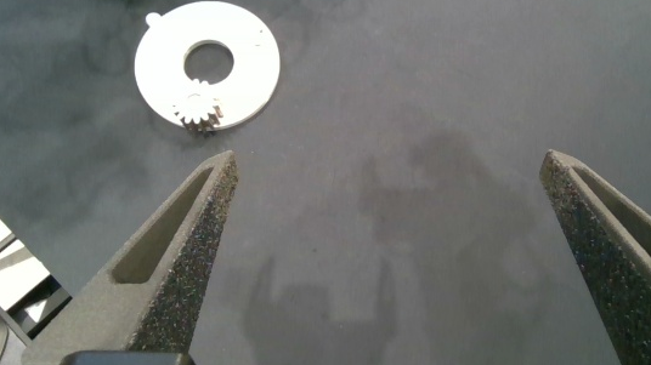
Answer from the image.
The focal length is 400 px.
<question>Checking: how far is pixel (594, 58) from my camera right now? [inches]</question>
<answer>Estimated at 16.4 inches.</answer>
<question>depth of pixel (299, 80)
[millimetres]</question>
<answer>The depth is 401 millimetres.</answer>
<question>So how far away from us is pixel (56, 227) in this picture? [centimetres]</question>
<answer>36.5 centimetres from the camera.</answer>
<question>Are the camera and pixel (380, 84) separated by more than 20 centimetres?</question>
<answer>yes</answer>
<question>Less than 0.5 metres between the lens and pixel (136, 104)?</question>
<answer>yes</answer>
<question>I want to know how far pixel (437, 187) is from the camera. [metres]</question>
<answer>Approximately 0.379 metres.</answer>
